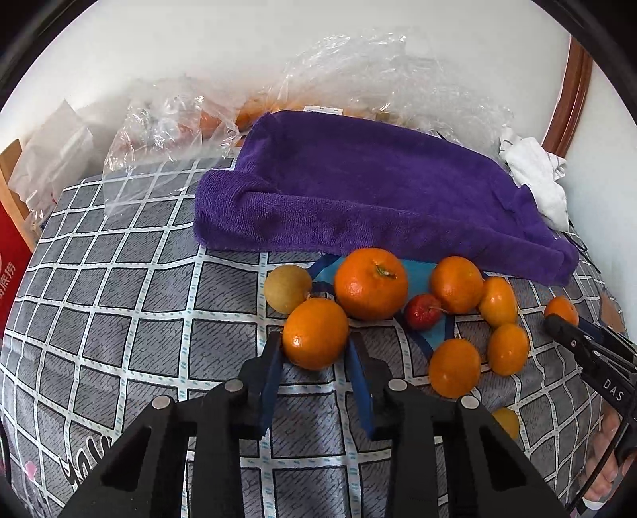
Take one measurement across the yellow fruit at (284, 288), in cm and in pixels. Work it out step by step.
Physical size ≈ 2.7 cm
Edge pixels: (268, 303), (306, 270)
Size in the image = √((306 - 268)² + (303 - 270)²) = 50 px
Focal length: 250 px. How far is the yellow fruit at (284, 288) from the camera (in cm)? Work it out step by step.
Distance = focal length · physical size / size in the image = 250 · 2.7 / 50 = 13.5 cm
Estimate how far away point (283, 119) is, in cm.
25.3
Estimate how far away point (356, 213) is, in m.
0.146
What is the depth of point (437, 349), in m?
0.118
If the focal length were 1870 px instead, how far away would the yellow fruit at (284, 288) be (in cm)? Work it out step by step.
Distance = focal length · physical size / size in the image = 1870 · 2.7 / 50 = 101.0 cm
